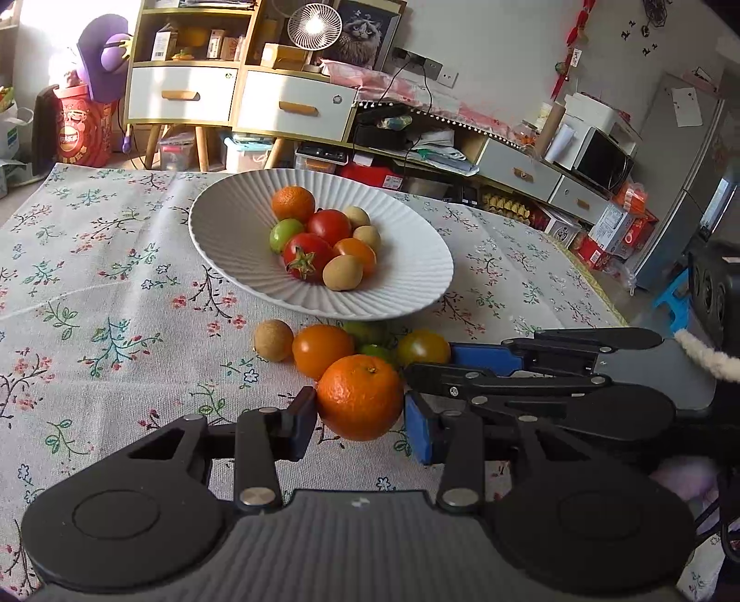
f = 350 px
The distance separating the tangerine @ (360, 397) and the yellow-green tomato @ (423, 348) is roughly 3.0 inches.
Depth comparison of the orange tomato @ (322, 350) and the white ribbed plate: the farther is the white ribbed plate.
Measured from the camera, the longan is 7.5 inches away.
